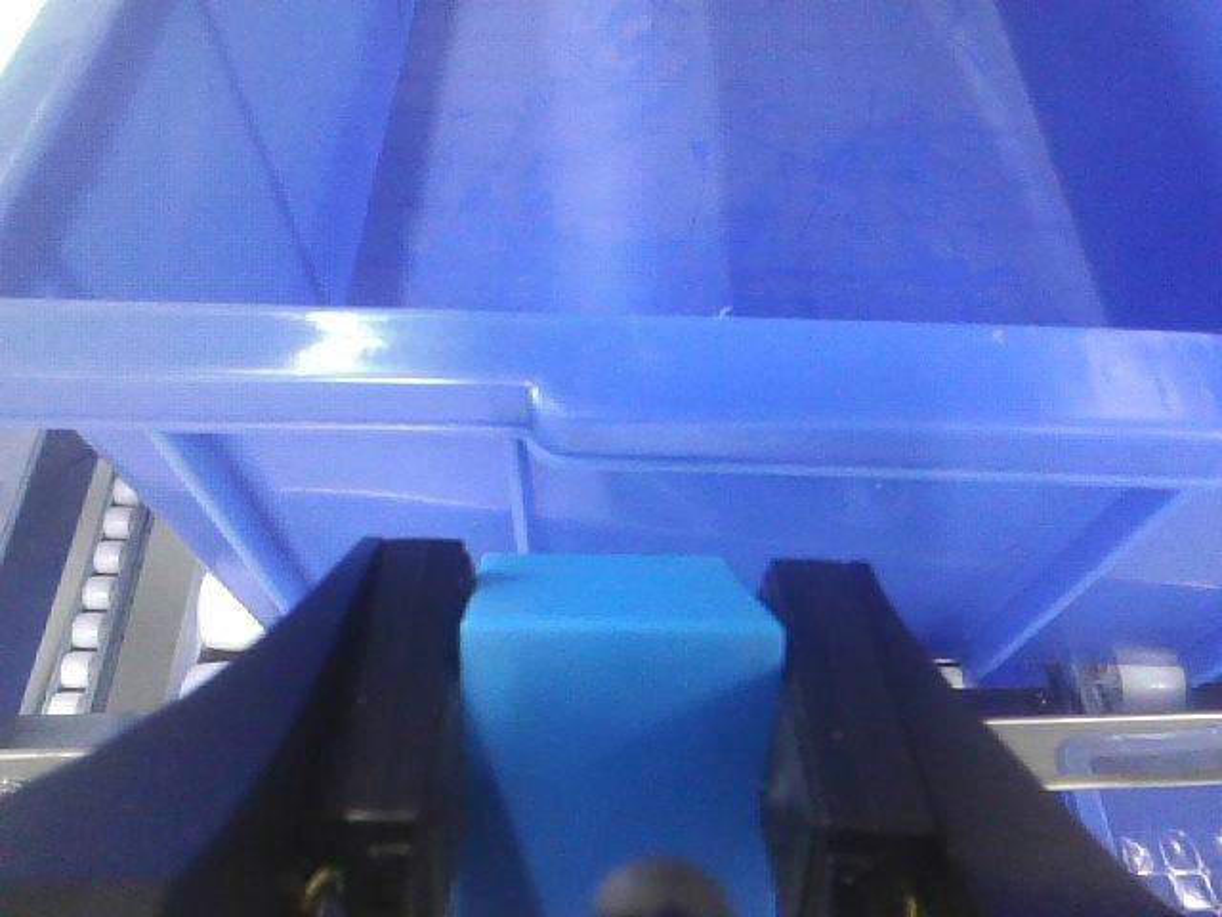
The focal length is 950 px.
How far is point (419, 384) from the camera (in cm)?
16.4
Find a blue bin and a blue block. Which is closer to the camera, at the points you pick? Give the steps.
Blue bin: at (611, 392), depth ≈ 16.2 cm
Blue block: at (623, 734), depth ≈ 9.9 cm
Comparison: 9.9 < 16.2
Answer: blue block
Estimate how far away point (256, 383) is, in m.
0.16
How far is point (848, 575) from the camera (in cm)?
10.8
